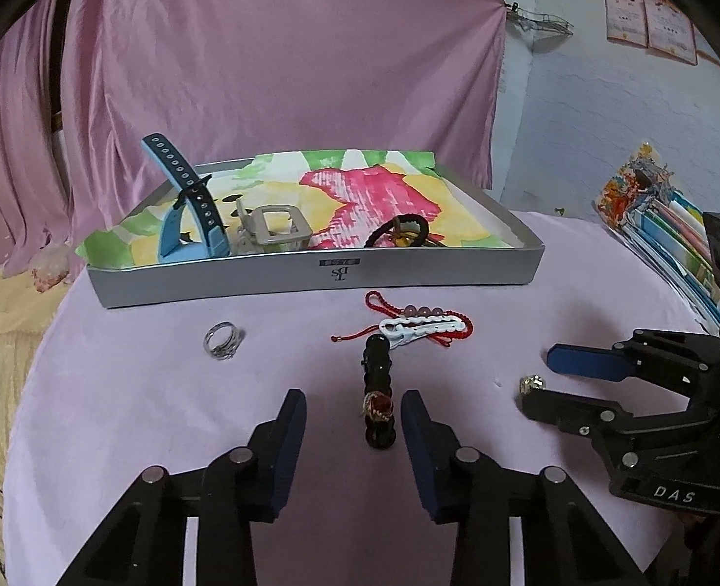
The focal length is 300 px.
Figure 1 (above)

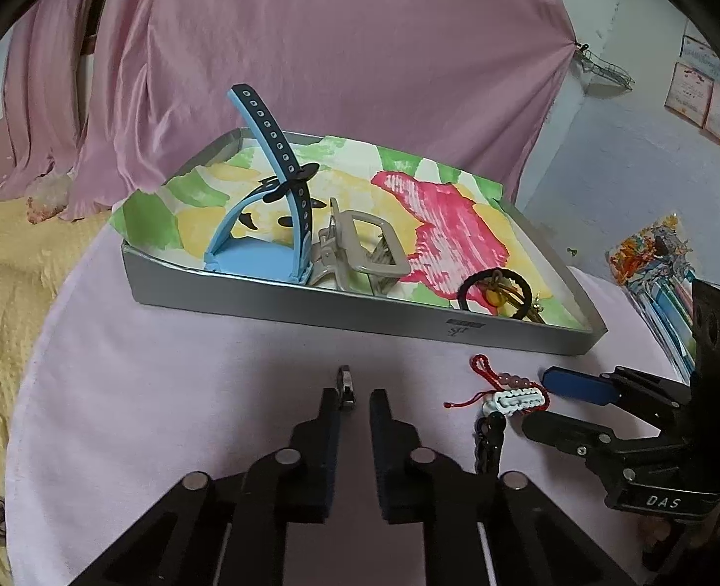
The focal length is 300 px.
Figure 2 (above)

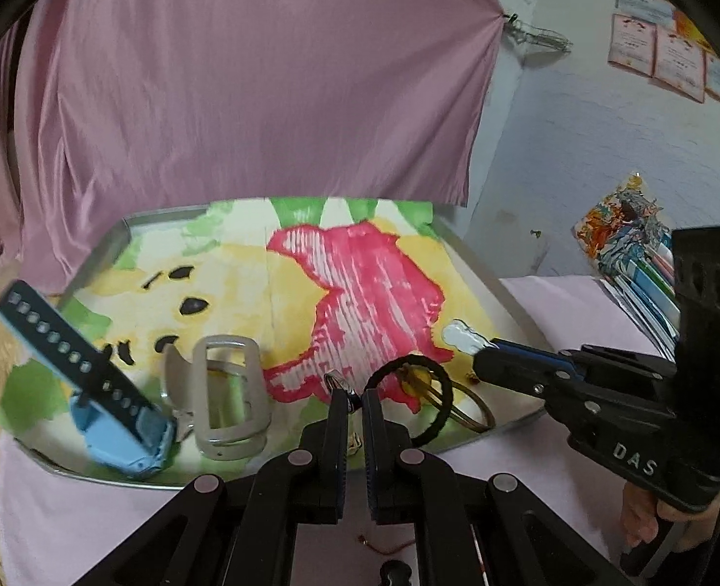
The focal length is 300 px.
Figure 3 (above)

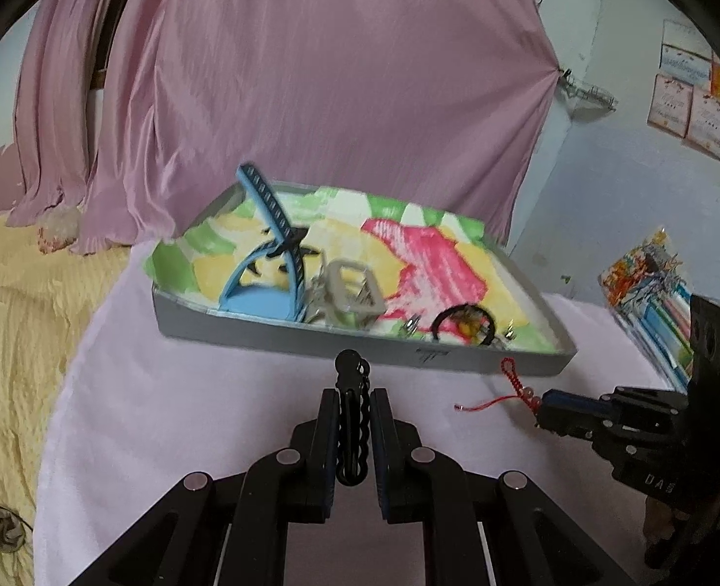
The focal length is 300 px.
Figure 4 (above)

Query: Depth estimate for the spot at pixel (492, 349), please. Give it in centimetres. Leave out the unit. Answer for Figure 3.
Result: 14.1
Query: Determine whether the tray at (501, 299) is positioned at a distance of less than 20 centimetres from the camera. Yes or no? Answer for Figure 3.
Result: no
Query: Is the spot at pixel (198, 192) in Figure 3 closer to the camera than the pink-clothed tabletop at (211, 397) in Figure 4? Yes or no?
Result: no
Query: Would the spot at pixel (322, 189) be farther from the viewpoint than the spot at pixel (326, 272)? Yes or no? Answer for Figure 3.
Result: yes
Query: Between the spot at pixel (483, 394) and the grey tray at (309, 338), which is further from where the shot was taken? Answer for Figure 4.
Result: spot at pixel (483, 394)
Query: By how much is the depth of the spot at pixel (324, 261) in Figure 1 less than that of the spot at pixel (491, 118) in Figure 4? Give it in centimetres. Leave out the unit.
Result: 73.4
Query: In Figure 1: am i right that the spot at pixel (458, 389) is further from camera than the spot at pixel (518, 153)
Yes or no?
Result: no
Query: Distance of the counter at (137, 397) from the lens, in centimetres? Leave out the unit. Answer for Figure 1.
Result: 11.8
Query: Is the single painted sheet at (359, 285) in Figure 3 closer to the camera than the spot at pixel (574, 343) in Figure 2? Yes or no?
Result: no
